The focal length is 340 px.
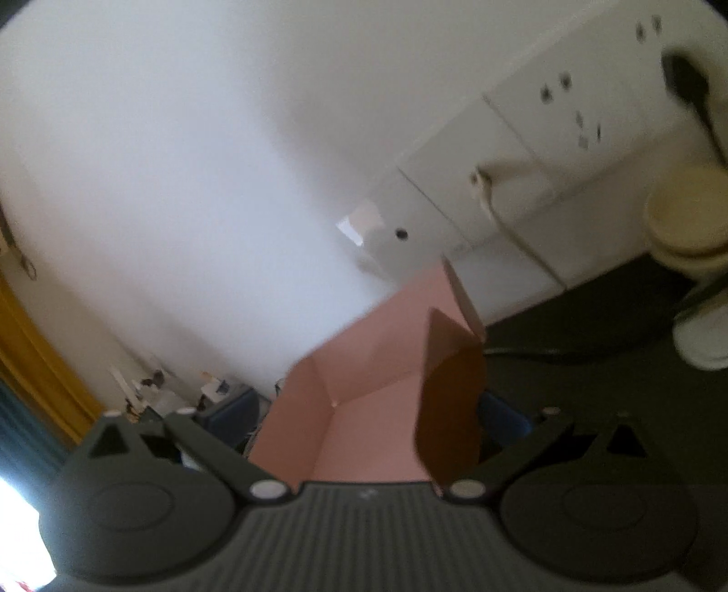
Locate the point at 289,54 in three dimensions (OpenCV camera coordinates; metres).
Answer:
(-0.056, -0.187, 0.190)

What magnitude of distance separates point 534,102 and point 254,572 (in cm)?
24.1

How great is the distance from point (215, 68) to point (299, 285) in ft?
0.833

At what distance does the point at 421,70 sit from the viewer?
0.575 feet

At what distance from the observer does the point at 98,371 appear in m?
1.084

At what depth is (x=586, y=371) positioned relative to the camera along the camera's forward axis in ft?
0.586

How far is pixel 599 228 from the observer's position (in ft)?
0.656

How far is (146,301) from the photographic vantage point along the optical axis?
61.5 cm

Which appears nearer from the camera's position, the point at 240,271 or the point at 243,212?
the point at 243,212

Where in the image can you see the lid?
(364, 387)

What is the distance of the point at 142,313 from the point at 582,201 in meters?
0.844

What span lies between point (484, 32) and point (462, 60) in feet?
0.084

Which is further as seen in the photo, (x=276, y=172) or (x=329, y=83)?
(x=276, y=172)

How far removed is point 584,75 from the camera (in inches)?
5.17

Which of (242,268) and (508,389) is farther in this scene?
(242,268)

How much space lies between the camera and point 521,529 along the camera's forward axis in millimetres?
45

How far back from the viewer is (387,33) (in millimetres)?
161

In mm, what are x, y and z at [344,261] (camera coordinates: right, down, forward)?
(-21, -49, 332)
